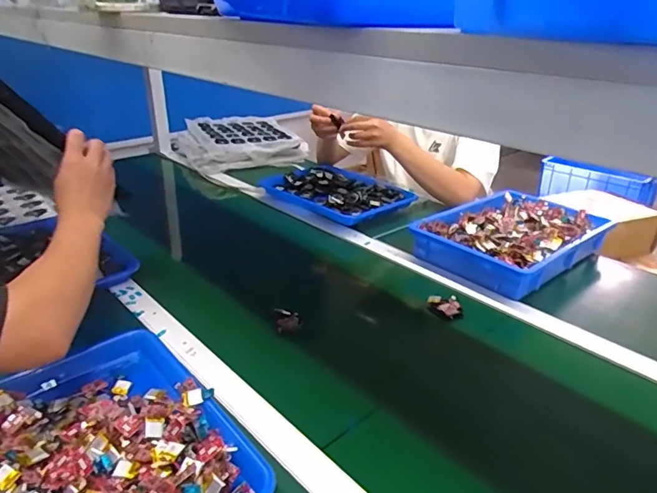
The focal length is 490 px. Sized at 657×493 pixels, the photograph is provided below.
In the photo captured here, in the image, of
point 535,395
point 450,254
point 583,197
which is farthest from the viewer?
point 583,197

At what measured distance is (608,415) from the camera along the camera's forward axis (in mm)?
1225

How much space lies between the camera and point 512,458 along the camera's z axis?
1.24 metres

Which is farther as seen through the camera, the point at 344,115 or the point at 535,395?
the point at 535,395

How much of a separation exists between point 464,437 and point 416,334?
291 mm

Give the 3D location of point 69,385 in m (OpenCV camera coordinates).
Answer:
(-0.320, 0.172, 0.609)

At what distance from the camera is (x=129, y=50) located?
23.10 inches

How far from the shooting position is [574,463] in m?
1.18

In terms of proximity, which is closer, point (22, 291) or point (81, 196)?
point (22, 291)

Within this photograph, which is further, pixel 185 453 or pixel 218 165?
pixel 218 165

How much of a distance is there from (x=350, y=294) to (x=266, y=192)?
1.299ft

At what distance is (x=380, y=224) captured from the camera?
108.5cm

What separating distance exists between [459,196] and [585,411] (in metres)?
0.65

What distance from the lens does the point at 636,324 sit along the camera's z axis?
0.82m

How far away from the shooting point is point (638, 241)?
84.71 inches

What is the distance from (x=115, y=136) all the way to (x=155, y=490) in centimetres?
157.6

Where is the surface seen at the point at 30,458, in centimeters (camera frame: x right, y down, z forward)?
(-28.6, 20.4, 47.3)

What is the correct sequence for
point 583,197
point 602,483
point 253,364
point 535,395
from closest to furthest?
point 253,364 < point 602,483 < point 535,395 < point 583,197

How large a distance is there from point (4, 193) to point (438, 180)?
0.94m

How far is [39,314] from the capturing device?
501 millimetres

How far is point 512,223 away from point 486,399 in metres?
0.63

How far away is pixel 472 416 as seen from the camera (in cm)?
130.9

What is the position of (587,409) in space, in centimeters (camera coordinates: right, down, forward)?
(64.7, 40.7, 122.8)
